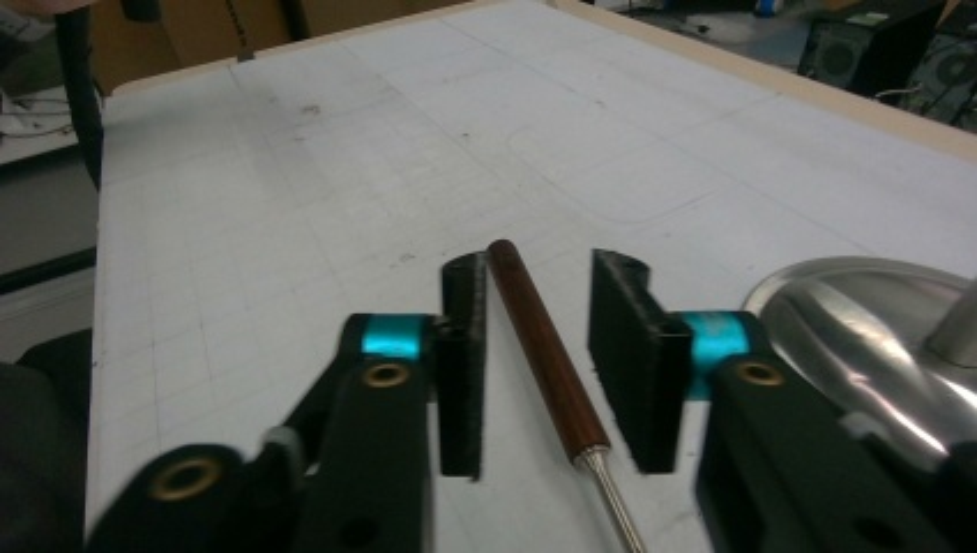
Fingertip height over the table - 10.3 cm
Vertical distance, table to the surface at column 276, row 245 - 0.0 cm
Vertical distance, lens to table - 18.4 cm
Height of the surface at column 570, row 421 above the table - 1.6 cm
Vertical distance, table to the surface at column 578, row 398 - 1.7 cm
